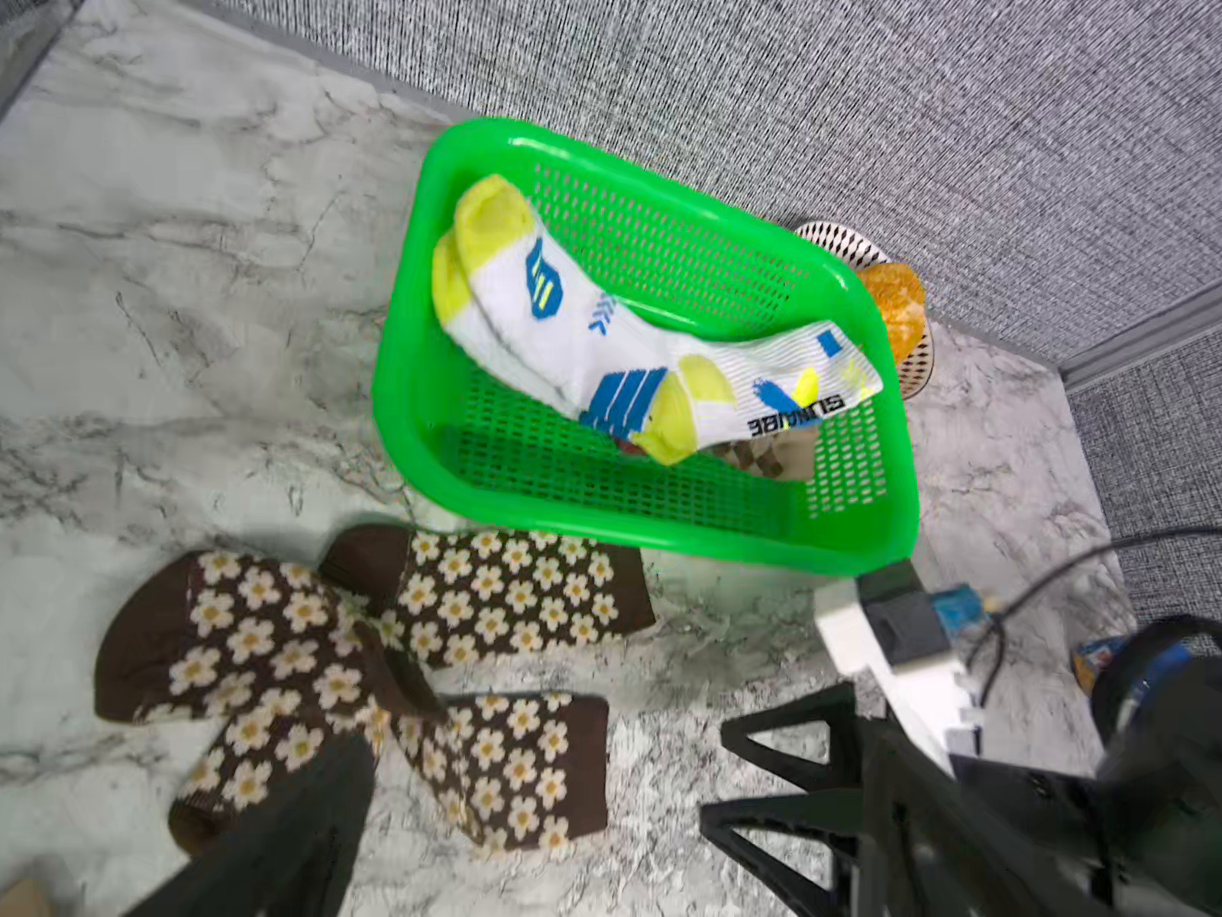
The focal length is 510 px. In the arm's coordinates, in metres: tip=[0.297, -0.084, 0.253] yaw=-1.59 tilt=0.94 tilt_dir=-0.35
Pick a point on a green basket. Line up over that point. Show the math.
Green basket: pixel (408, 380)
Spot straight below the gripper: (445, 718)
Offset right in the picture ≈ -0.047 m
Offset up in the picture ≈ 0.149 m
Picture right, in the arm's axes = (cos(yaw), sin(yaw)) = (cos(-1.59), sin(-1.59)) = (-0.019, -1.000)
Picture up, in the arm's axes = (-sin(yaw), cos(yaw)) = (1.000, -0.019)
Move = offset right × picture right + offset up × picture up = -0.047 × (-0.019, -1.000) + 0.149 × (1.000, -0.019) = (0.150, 0.044) m
New position = tip + move = (0.297, -0.084) + (0.150, 0.044) = (0.447, -0.040) m
Length of the move = √(0.150² + 0.044²) = 0.156 m
Lined up before moving (within 0.02 m)? 0.156 ≥ 0.02, so no
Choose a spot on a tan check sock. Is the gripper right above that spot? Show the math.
Tan check sock: pixel (764, 461)
Spot straight below the gripper: (445, 718)
Offset right in the picture ≈ 0.241 m
Offset up in the picture ≈ 0.185 m
Picture right, in the arm's axes = (cos(yaw), sin(yaw)) = (cos(-1.59), sin(-1.59)) = (-0.019, -1.000)
Picture up, in the arm's axes = (-sin(yaw), cos(yaw)) = (1.000, -0.019)
Move = offset right × picture right + offset up × picture up = 0.241 × (-0.019, -1.000) + 0.185 × (1.000, -0.019) = (0.180, -0.245) m
New position = tip + move = (0.297, -0.084) + (0.180, -0.245) = (0.477, -0.329) m
Length of the move = √(0.180² + (-0.245)²) = 0.304 m
Lined up (within 0.02 m)? 0.304 ≥ 0.02, so no
